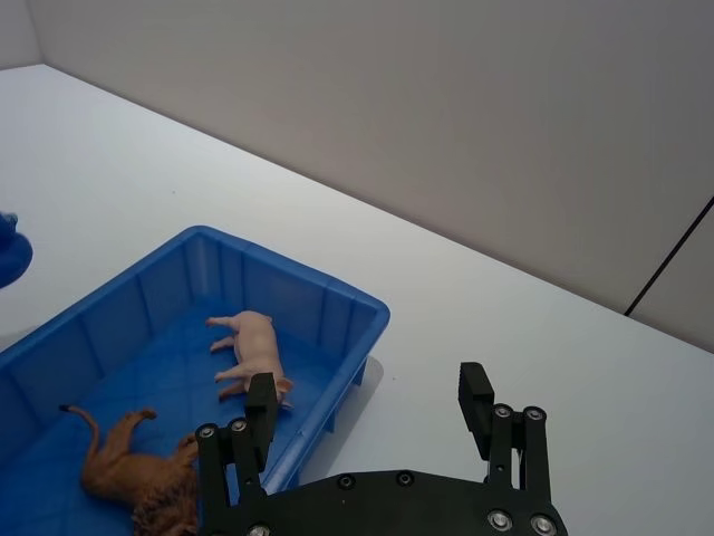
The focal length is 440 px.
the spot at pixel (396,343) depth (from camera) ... 38.3 cm.
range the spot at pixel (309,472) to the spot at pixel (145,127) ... 54.4 cm.
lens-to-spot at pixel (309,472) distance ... 29.0 cm.
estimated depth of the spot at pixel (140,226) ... 45.9 cm.
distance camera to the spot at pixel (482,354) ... 38.7 cm.
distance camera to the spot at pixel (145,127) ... 62.4 cm.
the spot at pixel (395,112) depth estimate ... 47.7 cm.
